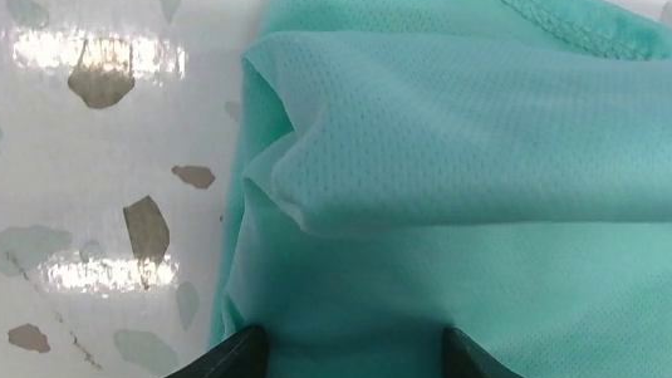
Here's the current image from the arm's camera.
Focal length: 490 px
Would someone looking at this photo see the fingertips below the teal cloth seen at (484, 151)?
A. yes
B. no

A

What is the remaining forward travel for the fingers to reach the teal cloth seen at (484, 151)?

1.2 centimeters

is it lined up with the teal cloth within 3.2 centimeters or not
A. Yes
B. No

B

